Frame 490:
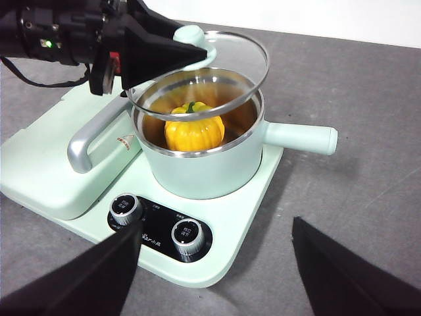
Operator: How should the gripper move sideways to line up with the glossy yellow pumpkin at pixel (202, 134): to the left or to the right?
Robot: left
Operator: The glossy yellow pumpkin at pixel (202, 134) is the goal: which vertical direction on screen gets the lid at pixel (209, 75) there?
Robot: down
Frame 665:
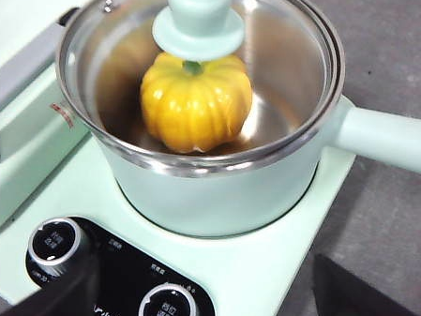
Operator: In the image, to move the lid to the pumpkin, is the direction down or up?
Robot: down
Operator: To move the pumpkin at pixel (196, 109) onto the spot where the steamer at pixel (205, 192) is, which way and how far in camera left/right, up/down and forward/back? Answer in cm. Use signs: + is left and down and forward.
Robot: [-0.6, +5.2, -5.3]
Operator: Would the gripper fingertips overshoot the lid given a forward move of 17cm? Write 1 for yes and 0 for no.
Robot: 1
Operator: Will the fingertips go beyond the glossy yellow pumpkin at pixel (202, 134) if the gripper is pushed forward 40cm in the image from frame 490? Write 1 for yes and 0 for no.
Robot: 1
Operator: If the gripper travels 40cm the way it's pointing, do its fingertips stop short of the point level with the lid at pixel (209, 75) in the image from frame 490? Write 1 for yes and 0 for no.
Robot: 0
